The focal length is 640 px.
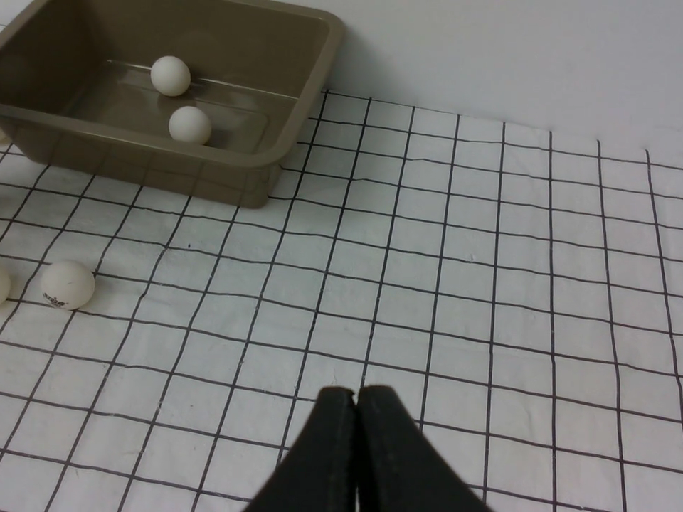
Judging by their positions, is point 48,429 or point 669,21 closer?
point 48,429

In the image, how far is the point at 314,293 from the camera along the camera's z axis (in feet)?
1.769

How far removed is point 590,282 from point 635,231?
3.23 inches

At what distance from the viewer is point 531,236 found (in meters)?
0.587

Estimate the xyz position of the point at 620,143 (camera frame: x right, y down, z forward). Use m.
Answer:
(0.285, -0.115, 0.667)

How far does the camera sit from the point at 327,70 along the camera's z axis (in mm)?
588

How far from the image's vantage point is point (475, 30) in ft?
2.019

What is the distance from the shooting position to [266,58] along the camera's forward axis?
0.680 m

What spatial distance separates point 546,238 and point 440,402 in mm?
198

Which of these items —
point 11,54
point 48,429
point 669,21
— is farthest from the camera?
point 11,54

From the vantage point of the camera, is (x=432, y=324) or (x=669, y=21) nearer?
(x=432, y=324)

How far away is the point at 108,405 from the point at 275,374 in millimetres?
123

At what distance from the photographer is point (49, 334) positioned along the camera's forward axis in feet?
1.660

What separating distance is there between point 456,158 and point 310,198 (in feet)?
0.513

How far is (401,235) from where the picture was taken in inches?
22.97

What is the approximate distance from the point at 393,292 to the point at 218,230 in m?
0.167

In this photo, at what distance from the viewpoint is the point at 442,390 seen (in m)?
0.487

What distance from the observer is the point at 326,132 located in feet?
2.188

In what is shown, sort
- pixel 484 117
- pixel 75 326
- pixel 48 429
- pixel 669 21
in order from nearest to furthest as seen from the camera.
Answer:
pixel 48 429, pixel 75 326, pixel 669 21, pixel 484 117

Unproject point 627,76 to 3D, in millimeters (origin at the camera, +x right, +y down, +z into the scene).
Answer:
(267, -168, 611)

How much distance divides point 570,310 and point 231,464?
0.299 meters

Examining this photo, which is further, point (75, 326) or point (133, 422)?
point (75, 326)

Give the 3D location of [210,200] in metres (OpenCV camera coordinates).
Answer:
(-0.122, -0.052, 0.601)
